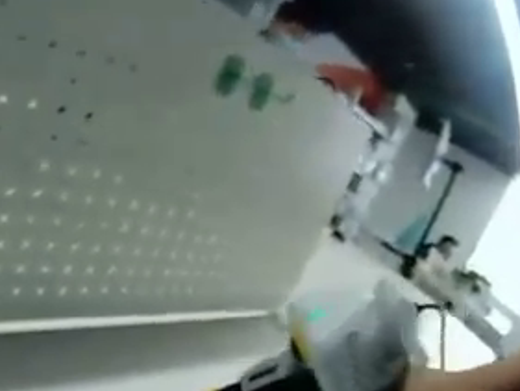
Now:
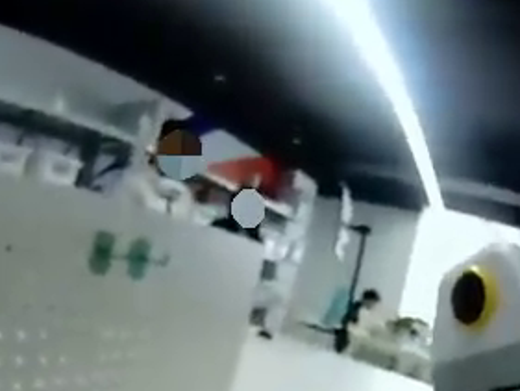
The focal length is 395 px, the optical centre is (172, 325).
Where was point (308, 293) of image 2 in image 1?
[384, 215]
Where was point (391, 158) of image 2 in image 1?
[496, 114]
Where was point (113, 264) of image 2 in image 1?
[238, 89]
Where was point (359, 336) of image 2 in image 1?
[424, 272]
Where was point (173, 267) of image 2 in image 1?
[295, 106]
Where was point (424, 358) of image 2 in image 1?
[478, 315]
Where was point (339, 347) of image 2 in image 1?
[405, 273]
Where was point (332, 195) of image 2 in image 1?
[429, 129]
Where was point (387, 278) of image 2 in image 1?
[464, 229]
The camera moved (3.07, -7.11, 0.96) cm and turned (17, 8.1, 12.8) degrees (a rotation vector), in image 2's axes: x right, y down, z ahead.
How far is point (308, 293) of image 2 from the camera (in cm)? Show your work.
Same point in image 1: (384, 215)
Lens distortion: too large to triangulate
Depth by eye ≈ 520.2 cm
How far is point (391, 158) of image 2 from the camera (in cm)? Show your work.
Same point in image 1: (496, 114)
Lens distortion: too large to triangulate
Depth by eye ≈ 386.9 cm
